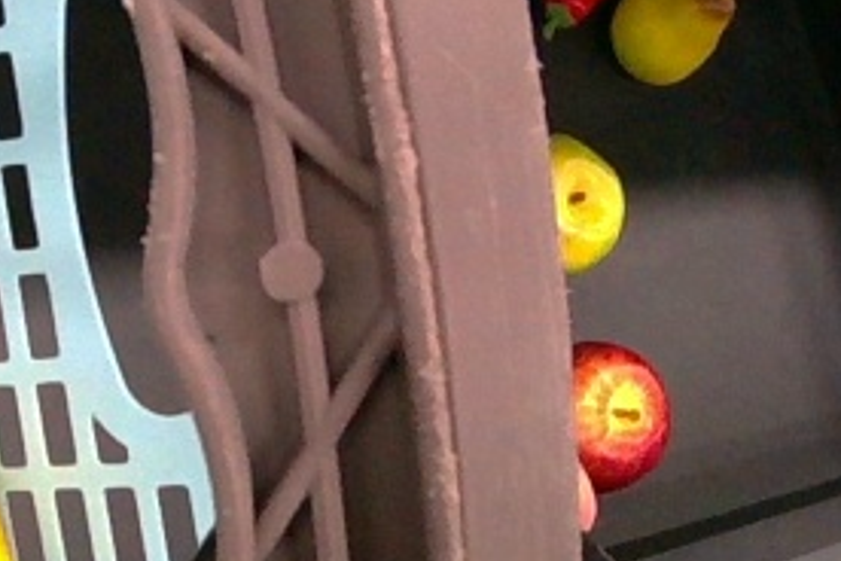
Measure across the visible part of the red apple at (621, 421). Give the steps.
Actual size ≈ 7.3 cm
Endpoints: (621, 349), (621, 486)
Size in pixels = 486 − 349 = 137 px
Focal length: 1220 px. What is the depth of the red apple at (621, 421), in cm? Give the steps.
Depth = focal length × actual size ÷ size in pixels = 1220 × 7.3 ÷ 137 = 65.0 cm
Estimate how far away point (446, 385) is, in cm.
6.5
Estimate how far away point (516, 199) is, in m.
0.068
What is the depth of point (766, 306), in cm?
81.4
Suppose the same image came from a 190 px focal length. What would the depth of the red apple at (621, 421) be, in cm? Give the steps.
Depth = focal length × actual size ÷ size in pixels = 190 × 7.3 ÷ 137 = 10.1 cm
